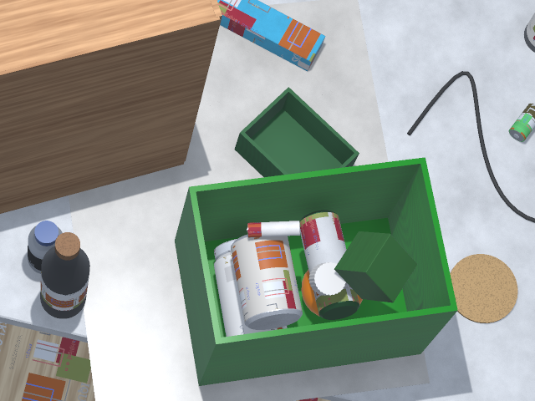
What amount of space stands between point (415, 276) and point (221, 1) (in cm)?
47.5

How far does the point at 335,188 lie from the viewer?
233.3 cm

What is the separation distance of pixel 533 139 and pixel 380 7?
28.5cm

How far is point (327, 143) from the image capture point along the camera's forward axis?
2.50 metres

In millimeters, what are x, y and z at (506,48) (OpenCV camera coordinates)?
(338, -215, 2610)

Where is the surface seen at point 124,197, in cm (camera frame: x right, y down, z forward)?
(-19.1, -0.4, 246.5)

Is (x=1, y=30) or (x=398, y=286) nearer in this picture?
(x=1, y=30)

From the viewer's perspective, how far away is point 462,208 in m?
2.52

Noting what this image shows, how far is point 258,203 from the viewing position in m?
2.34

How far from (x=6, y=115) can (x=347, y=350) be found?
0.55 m

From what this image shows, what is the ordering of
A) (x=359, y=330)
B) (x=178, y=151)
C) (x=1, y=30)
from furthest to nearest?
(x=178, y=151), (x=359, y=330), (x=1, y=30)

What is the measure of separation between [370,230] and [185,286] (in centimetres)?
27.2

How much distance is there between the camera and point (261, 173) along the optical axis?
2.50 metres

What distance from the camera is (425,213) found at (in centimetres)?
230.3

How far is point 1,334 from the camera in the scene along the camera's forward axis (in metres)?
3.07

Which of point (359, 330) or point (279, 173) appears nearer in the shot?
point (359, 330)

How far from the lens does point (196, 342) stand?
2367 mm
